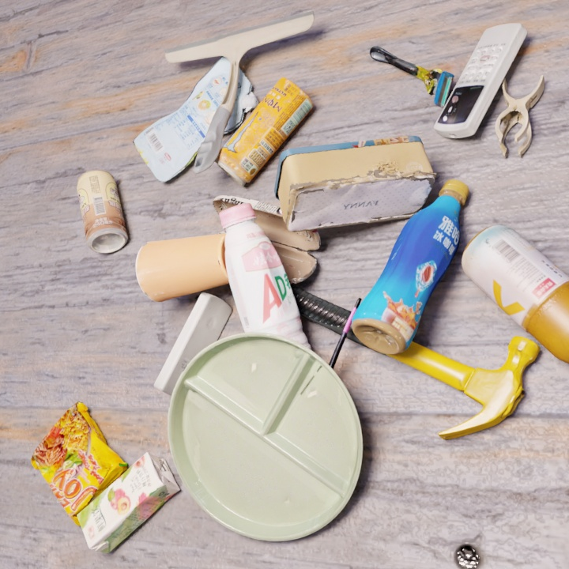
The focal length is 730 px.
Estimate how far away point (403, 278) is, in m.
0.752
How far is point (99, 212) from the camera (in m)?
1.030
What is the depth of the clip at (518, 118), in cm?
82.6
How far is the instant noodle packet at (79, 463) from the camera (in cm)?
93.6
